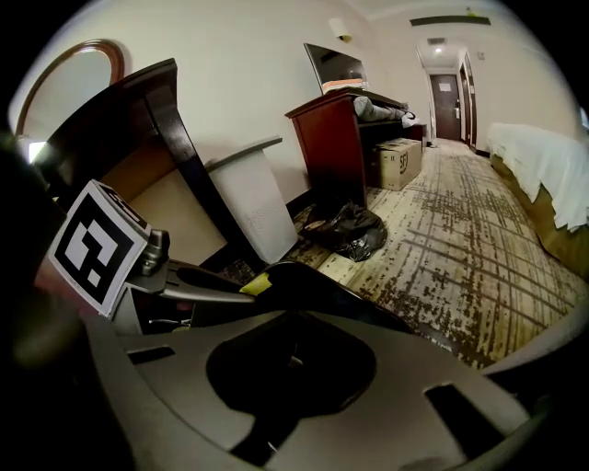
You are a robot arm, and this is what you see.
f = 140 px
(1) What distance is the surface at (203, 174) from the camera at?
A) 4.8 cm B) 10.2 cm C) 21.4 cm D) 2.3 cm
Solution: C)
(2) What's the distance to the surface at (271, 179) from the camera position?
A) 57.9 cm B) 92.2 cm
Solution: A)
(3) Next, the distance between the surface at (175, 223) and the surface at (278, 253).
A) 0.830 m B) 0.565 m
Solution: B)
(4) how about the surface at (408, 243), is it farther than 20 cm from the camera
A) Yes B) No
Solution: A)
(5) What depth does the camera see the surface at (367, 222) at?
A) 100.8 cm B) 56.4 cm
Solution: B)
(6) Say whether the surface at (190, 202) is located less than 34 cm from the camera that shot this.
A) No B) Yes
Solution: A)
